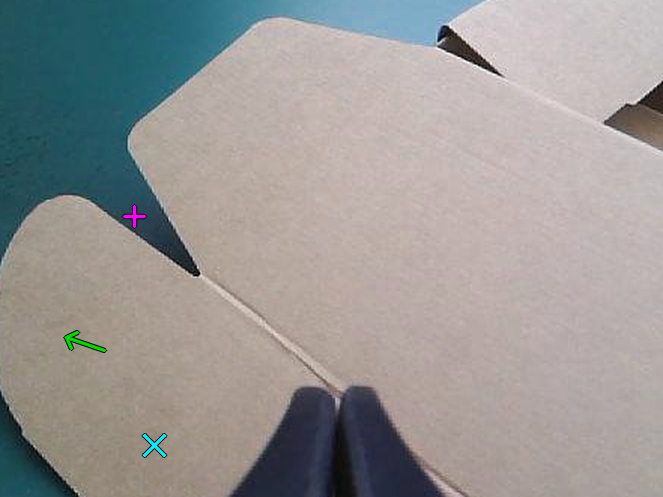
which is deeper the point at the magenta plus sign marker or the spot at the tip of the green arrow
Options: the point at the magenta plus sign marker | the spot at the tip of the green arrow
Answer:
the point at the magenta plus sign marker
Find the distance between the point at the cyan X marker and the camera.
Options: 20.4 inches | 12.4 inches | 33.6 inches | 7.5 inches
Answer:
12.4 inches
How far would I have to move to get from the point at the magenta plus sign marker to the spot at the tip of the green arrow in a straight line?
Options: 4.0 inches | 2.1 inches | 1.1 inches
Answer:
4.0 inches
